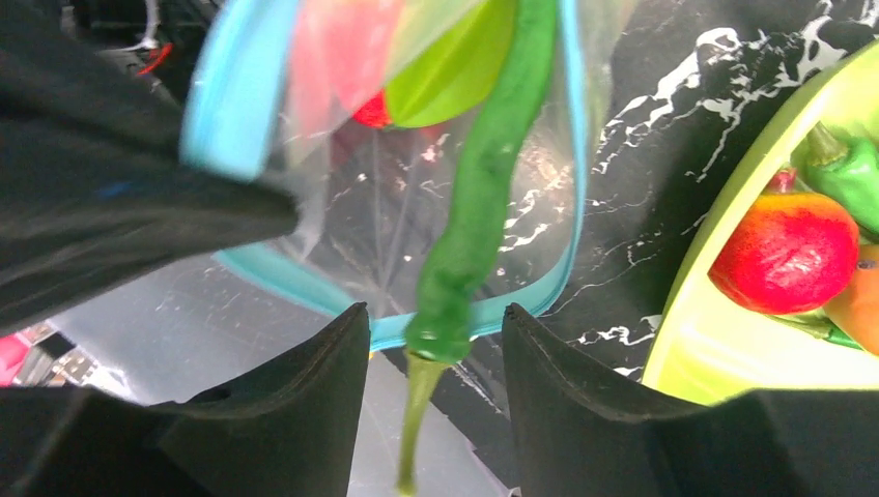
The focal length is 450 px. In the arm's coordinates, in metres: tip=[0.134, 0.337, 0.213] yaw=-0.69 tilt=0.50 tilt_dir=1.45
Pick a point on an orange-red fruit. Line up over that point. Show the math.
Orange-red fruit: pixel (783, 268)
Spot straight below the gripper: (440, 299)
Offset right in the picture ≈ 0.156 m
Offset up in the picture ≈ -0.029 m (measured parallel to the ground, though from here the point appears above the landing spot)
Picture right, in the arm's axes = (cos(yaw), sin(yaw)) = (cos(-0.69), sin(-0.69)) = (0.771, -0.637)
Picture up, in the arm's axes = (-sin(yaw), cos(yaw)) = (0.637, 0.771)
Move = offset right × picture right + offset up × picture up = 0.156 × (0.771, -0.637) + (-0.029) × (0.637, 0.771) = (0.102, -0.122) m
Goal = tip + move = (0.134, 0.337) + (0.102, -0.122) = (0.236, 0.215) m
Length of the move = √(0.102² + (-0.122)²) = 0.159 m
Lined up to begin with (within 0.02 m)? 0.159 ≥ 0.02, so no
